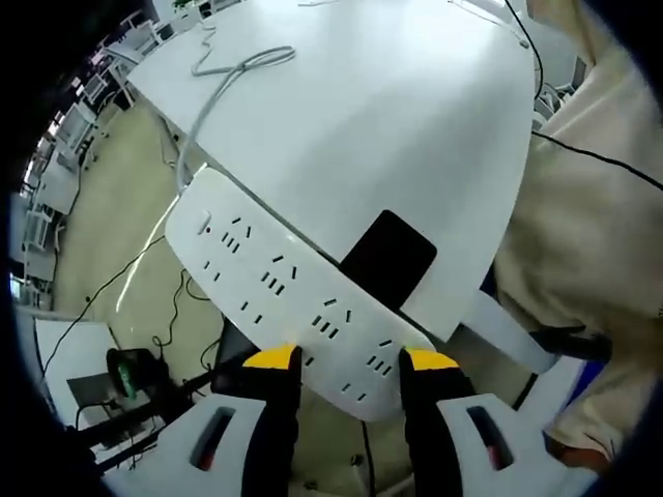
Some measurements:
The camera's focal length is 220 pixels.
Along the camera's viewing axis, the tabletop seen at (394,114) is 0.172 m out.
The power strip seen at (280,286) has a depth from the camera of 0.125 m.
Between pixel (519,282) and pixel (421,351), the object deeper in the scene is pixel (519,282).
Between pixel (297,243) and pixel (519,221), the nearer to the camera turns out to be pixel (297,243).
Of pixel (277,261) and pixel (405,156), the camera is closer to pixel (277,261).
